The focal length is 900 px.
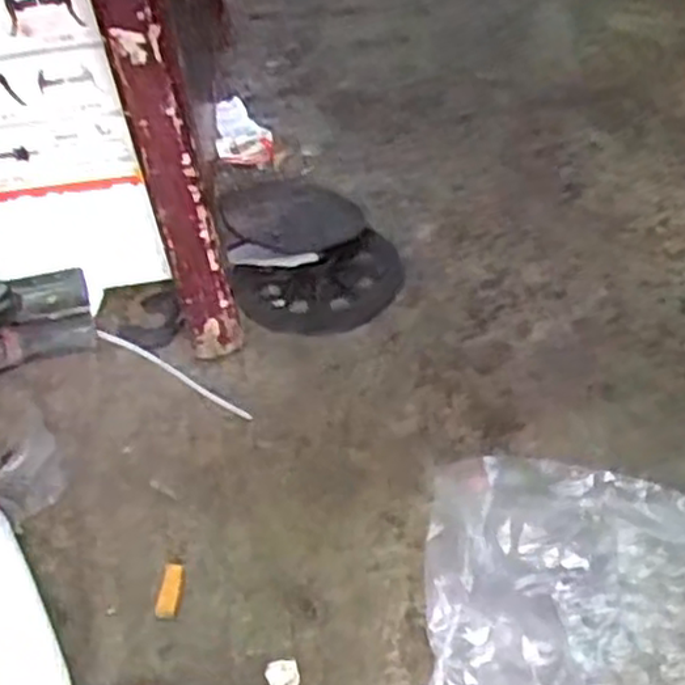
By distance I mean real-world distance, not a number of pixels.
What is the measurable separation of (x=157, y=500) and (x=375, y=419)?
139 mm

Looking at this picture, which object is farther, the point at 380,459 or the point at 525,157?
the point at 525,157

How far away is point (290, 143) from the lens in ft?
2.471

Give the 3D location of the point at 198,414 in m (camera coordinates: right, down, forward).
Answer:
(-0.089, 0.045, 0.563)

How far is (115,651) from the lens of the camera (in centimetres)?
46.5

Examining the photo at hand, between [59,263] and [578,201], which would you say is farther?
[578,201]

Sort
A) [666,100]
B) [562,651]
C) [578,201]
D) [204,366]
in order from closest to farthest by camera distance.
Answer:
[562,651], [204,366], [578,201], [666,100]

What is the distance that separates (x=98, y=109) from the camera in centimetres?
52.2

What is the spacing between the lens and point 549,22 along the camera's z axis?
85.6 centimetres

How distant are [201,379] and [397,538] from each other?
0.565ft

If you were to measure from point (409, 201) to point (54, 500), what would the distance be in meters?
0.341

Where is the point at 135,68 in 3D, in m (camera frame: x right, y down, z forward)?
(-0.100, -0.132, 0.443)

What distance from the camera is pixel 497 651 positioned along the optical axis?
0.433 metres

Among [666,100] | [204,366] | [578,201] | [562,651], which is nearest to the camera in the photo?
[562,651]

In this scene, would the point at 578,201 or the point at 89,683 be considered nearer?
the point at 89,683

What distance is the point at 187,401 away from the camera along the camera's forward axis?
57.3 cm

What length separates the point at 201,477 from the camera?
539 millimetres

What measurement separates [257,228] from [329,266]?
0.194 ft

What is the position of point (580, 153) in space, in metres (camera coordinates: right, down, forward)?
(0.195, -0.154, 0.739)

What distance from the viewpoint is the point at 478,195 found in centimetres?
71.3

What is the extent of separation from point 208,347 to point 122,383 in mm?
60

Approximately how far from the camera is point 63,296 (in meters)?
0.602

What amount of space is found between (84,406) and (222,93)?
0.348 metres
